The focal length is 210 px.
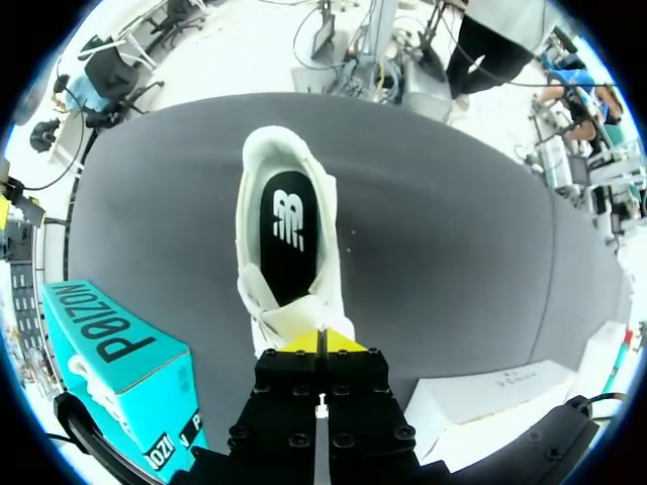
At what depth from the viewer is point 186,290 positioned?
0.814 feet

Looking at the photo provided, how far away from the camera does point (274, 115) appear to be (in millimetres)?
254

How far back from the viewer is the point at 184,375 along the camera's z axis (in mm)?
217

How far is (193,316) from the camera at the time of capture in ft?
0.808

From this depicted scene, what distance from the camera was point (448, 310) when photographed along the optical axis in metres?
0.234

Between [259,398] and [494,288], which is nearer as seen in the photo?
[259,398]

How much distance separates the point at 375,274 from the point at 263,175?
16.1cm

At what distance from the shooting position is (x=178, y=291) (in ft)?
0.816

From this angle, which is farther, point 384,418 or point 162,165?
point 162,165

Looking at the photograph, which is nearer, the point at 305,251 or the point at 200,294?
the point at 305,251

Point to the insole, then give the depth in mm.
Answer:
(291, 228), 204 mm

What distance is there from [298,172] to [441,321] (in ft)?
0.806

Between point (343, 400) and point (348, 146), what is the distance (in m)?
0.262

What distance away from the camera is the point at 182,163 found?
256 mm

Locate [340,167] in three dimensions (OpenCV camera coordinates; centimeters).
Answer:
(1.8, -9.9, 24.6)

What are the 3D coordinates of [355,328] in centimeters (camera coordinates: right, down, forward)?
(3.6, 9.5, 23.8)

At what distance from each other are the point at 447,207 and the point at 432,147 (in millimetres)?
88

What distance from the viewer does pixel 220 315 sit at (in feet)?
0.803
